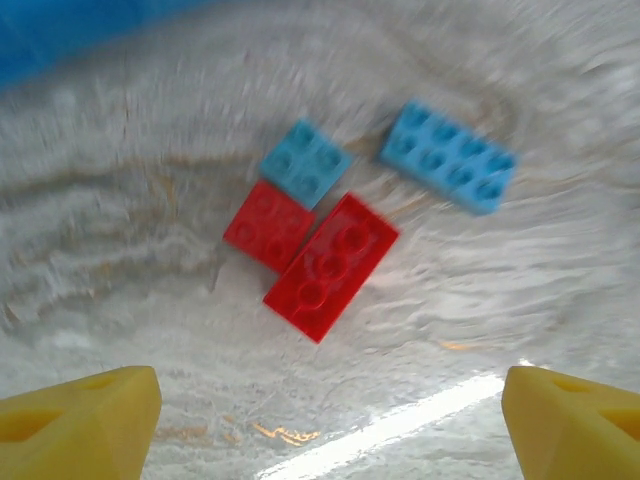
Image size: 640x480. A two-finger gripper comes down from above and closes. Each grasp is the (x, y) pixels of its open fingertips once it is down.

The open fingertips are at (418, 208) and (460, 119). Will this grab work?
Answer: Yes

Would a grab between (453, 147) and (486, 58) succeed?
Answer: No

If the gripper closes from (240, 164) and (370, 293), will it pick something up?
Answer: Yes

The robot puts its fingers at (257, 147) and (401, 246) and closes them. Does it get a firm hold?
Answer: Yes

